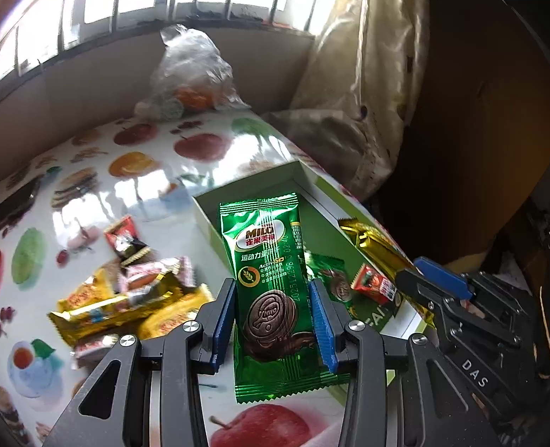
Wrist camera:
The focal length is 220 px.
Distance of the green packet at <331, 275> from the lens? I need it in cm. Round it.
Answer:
20
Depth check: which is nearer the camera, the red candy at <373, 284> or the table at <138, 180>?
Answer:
red candy
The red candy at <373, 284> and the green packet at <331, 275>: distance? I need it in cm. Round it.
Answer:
5
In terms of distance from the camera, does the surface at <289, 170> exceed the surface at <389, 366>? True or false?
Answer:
true
